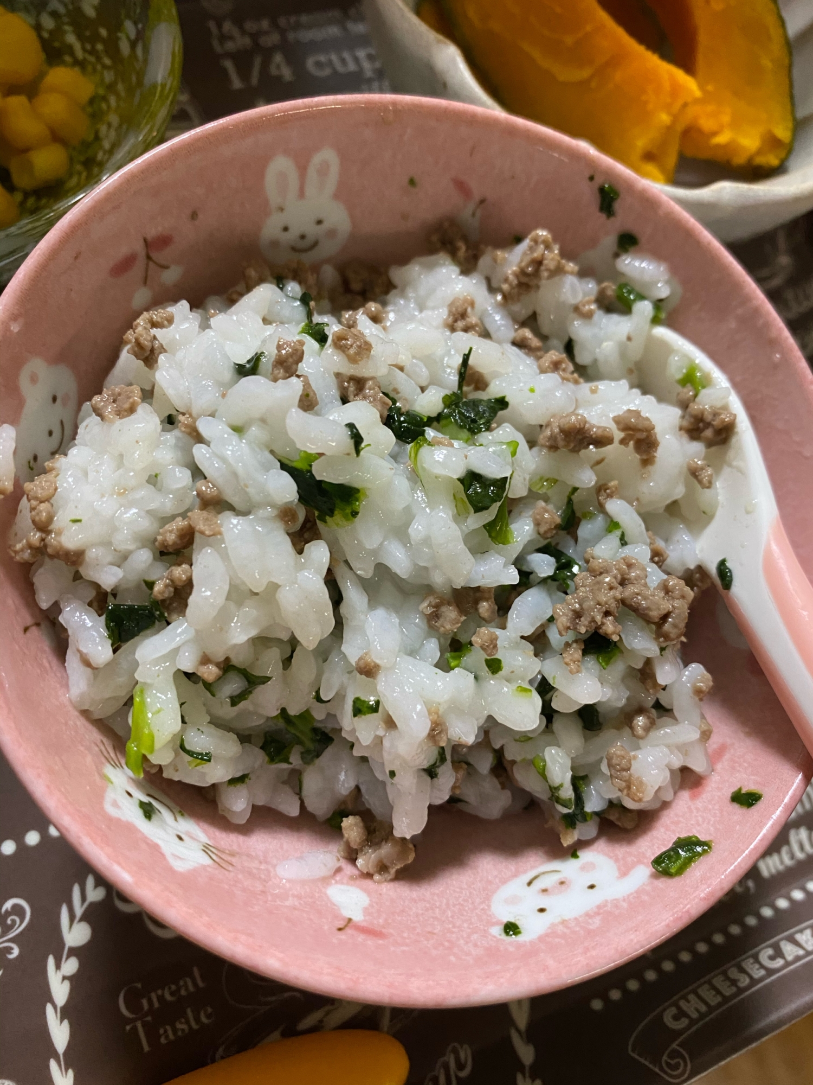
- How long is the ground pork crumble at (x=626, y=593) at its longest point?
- 20mm.
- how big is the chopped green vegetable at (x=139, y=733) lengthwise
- 13mm.
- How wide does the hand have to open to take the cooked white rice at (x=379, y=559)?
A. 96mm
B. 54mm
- A. 96mm
